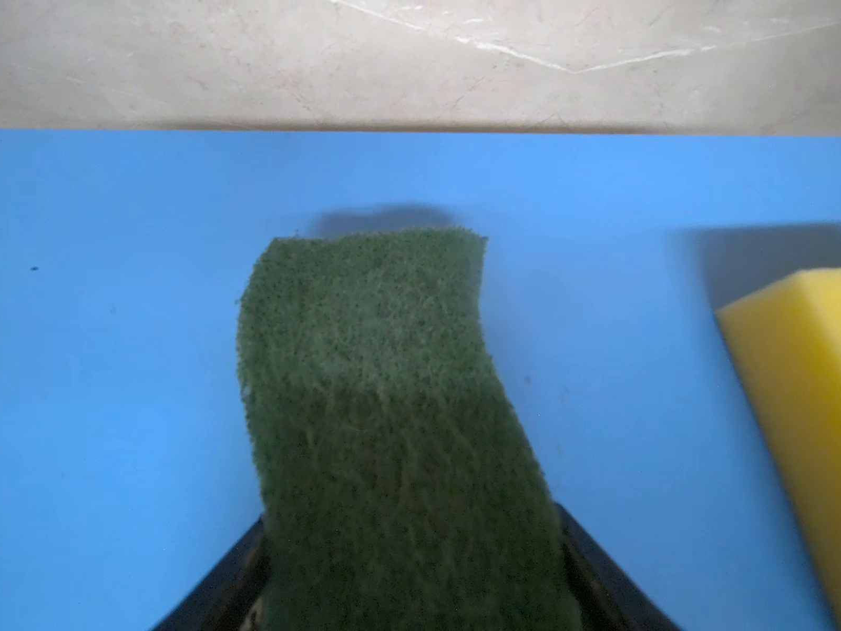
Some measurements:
- If the arm reached for the image centre instead of the yellow sponge @ (834,338), which way would it be off from the yellow sponge @ (834,338), left or right?
= left
- If the photo were flipped upside down, which of the dark-green sponge @ (413,527) or the yellow sponge @ (834,338) would end up nearer the bottom edge?
= the yellow sponge
- If this image were projected onto a thin translucent screen, which side of the yellow sponge @ (834,338) would the dark-green sponge @ (413,527) seem to be on, right or left, to someone standing beside the projector?
= left
